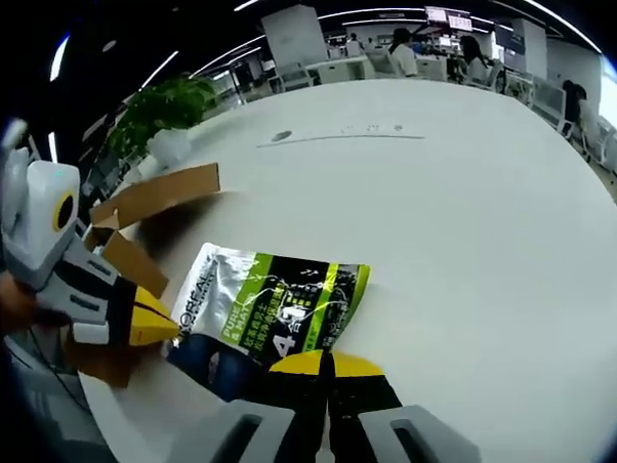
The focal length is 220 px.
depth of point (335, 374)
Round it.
I'd say 0.07m.
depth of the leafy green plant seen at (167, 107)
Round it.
I'd say 0.46m.
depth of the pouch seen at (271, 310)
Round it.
I'd say 0.14m.
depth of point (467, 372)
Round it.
I'd say 0.08m.
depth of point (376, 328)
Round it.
I'd say 0.12m.
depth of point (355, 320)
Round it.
I'd say 0.13m.
